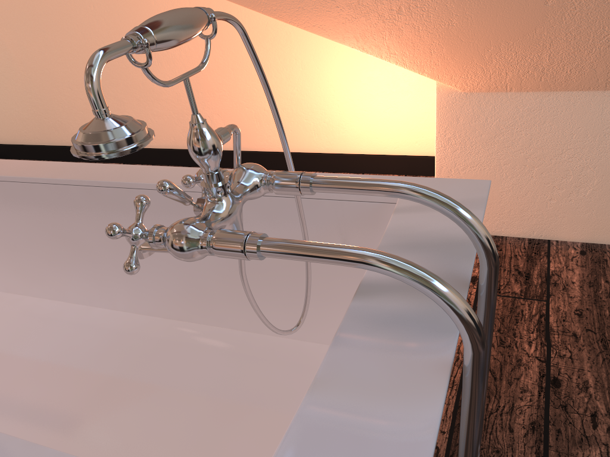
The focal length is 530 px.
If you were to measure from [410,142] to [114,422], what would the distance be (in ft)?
6.16

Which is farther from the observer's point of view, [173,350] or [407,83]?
[407,83]

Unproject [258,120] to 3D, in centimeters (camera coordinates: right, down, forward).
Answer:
(-24, -66, 271)

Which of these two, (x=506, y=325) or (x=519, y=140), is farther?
(x=519, y=140)

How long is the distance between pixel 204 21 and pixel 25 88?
310cm

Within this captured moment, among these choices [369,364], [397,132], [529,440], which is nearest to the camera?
[369,364]

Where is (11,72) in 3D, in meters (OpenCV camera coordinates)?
(-1.72, -1.04, 3.10)

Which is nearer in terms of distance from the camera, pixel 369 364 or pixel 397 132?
pixel 369 364

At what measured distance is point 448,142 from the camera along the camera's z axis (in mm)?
1852

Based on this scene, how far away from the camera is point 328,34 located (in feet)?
5.25

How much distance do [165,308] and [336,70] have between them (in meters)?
1.54

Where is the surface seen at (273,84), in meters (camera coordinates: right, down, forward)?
(-0.15, -0.80, 2.56)

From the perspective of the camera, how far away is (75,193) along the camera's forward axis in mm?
1213

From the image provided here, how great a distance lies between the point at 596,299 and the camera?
1637 mm

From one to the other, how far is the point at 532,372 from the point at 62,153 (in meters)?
3.00

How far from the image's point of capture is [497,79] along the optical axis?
5.36 ft

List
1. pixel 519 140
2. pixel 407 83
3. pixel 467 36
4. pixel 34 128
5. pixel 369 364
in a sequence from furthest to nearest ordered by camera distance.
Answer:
pixel 34 128 → pixel 407 83 → pixel 519 140 → pixel 467 36 → pixel 369 364

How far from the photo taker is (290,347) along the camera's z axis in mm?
1186

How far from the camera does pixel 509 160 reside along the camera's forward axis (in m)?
1.81

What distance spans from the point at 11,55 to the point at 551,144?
9.53 feet

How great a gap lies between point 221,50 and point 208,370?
1.87 m

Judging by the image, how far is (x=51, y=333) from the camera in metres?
1.33

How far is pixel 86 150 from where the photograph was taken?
17.1 inches
